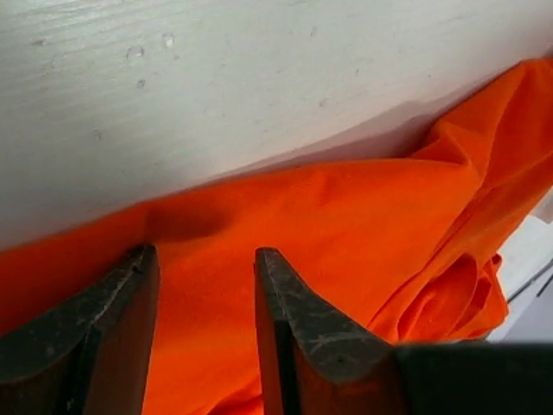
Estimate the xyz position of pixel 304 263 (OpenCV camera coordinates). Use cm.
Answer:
(1.0, 2.0, 20.5)

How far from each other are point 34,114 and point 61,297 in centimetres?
4.7

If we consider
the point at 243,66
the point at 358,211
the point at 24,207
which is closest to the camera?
the point at 24,207

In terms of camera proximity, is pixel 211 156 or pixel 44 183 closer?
pixel 44 183

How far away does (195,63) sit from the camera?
122mm

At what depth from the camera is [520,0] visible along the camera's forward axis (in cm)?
22.0

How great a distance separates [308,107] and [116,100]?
6.6cm

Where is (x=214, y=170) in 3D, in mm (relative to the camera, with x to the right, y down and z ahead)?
(-17, -10, 150)

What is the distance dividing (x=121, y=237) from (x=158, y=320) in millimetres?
37

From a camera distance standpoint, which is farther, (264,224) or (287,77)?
(264,224)

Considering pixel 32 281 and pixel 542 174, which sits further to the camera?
pixel 542 174

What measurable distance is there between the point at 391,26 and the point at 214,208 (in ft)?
0.248

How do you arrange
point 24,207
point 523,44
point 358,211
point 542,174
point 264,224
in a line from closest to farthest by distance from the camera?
point 24,207 → point 264,224 → point 358,211 → point 523,44 → point 542,174

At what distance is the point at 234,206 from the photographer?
0.516ft

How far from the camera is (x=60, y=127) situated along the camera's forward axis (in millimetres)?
107

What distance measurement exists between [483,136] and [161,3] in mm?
173

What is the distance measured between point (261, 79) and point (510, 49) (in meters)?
0.148

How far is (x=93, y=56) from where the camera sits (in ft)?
0.335

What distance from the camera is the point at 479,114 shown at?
23.7 centimetres

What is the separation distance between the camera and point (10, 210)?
11.0cm

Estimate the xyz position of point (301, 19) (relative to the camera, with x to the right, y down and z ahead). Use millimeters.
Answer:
(6, -46, 138)

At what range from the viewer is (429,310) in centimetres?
34.7

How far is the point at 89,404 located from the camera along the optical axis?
0.275 feet
